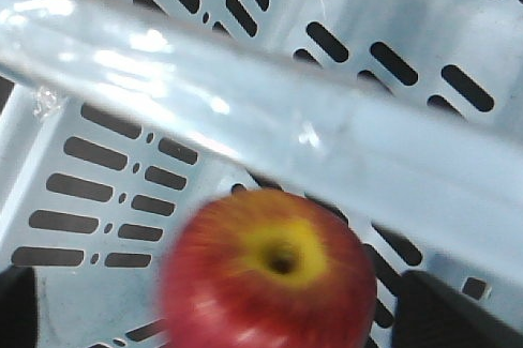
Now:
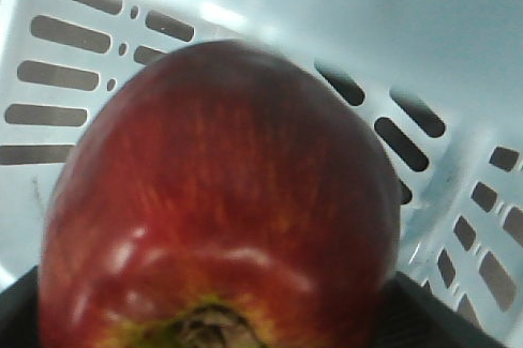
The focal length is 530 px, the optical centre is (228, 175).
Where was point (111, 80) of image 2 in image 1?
[123, 194]
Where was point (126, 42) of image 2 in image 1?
[140, 162]
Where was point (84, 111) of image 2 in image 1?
[95, 221]
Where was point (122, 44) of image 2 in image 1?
[136, 163]
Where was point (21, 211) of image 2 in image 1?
hidden
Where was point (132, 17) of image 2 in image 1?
[147, 142]
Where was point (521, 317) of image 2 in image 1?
out of view
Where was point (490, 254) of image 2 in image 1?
out of view
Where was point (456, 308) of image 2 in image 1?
out of view
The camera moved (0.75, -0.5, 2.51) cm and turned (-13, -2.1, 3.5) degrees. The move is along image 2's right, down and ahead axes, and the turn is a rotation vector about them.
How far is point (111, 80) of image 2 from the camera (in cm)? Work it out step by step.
Same point in image 1: (123, 194)
Lens distortion: small
With the camera's turn undone = (123, 194) rotated by (13, 2.1, -3.5) degrees = (139, 79)
Shift in x = 139 - 111 = 28 px
Pixels from centre = 139 - 228 = -89 px
Depth = (focal length · move right - pixels from centre · move ahead) / shift = (530 · 0.75 - (-89) · 2.51) / 28 = (397.5 - (-223.39)) / 28 = 620.89 / 28 = 22.2 cm
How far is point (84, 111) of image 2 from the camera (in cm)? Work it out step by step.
Same point in image 1: (95, 221)
Lens distortion: small
With the camera's turn undone = (95, 221) rotated by (13, 2.1, -3.5) degrees = (114, 108)
Shift in x = 114 - 84 = 30 px
Pixels from centre = 114 - 228 = -114 px
Depth = (focal length · move right - pixels from centre · move ahead) / shift = (530 · 0.75 - (-114) · 2.51) / 30 = (397.5 - (-286.14)) / 30 = 683.64 / 30 = 22.8 cm
